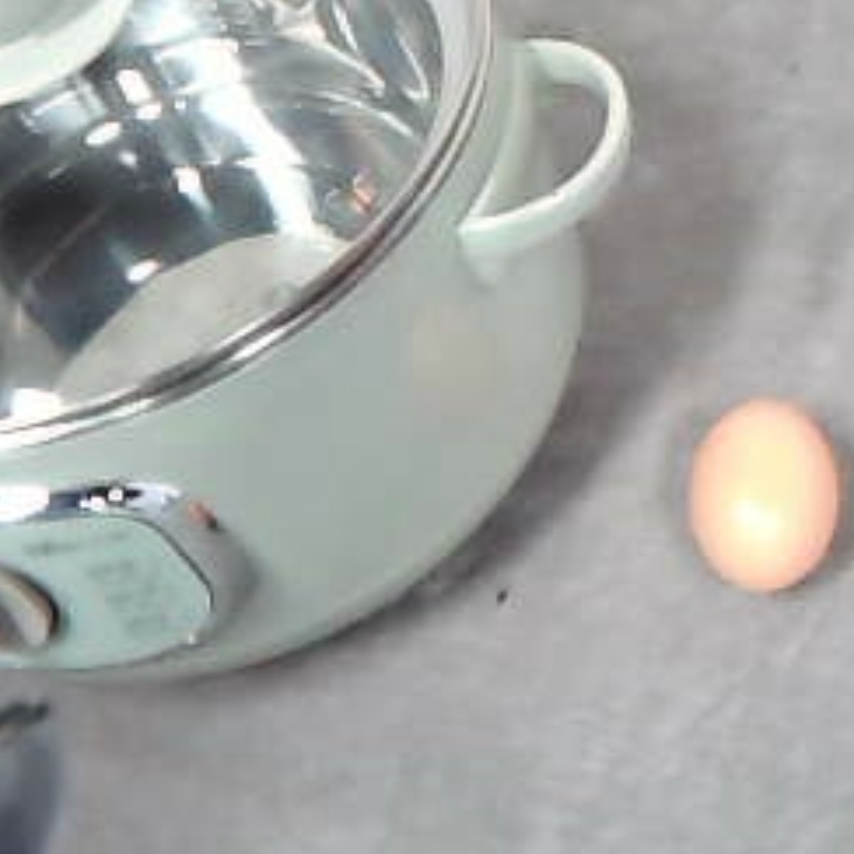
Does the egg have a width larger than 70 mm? No
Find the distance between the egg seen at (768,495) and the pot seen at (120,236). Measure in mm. Roughly 237 mm
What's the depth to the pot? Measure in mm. Roughly 520 mm
